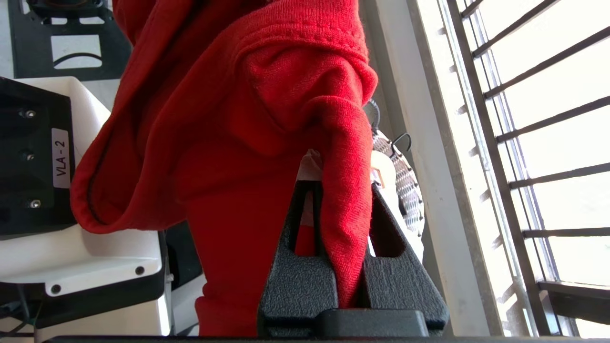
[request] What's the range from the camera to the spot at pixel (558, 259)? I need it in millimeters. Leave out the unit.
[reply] 792
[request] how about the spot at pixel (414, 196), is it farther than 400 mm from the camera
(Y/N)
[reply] Y
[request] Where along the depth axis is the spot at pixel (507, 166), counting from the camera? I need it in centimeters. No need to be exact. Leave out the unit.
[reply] 83
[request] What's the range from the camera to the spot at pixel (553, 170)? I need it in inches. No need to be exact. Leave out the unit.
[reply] 30
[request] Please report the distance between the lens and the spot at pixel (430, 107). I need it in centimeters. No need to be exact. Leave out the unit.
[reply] 95
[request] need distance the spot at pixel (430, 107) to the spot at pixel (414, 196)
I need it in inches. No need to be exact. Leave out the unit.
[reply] 14
